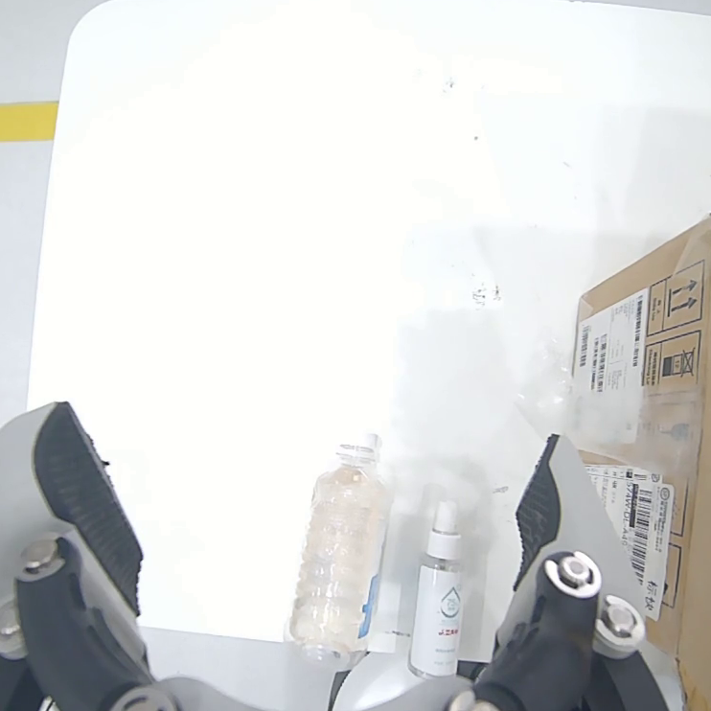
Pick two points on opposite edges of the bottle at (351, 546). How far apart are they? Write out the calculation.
Physical size ≈ 6.1 cm
Edge pixels: (305, 538), (382, 552)
Size in pixels = √((382 − 305)² + (552 − 538)²) = 78 px
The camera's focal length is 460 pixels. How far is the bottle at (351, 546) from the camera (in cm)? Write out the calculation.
Distance = focal length × physical size / size in pixels = 460 × 6.1 / 78 = 36.0 cm
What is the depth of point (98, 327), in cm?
41.7
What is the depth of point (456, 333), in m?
0.394
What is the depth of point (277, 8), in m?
0.408
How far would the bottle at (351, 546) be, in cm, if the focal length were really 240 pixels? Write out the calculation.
Distance = focal length × physical size / size in pixels = 240 × 6.1 / 78 = 18.8 cm
